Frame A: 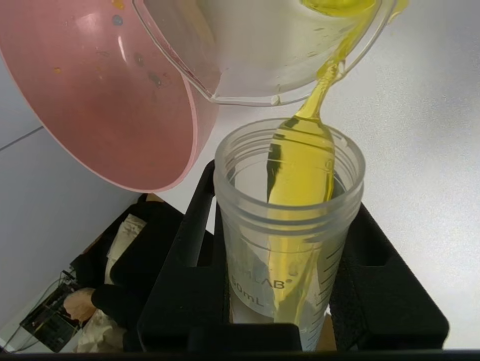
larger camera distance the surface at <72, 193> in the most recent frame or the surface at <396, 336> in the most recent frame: The surface at <72, 193> in the most recent frame
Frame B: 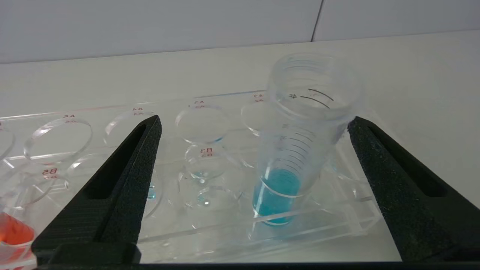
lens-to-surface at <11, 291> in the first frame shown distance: 53.3 centimetres
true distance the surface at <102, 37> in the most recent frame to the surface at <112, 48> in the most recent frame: 1.5 centimetres
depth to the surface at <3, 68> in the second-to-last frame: 28.8 centimetres
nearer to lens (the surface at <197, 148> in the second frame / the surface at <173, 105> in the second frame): The surface at <197, 148> in the second frame
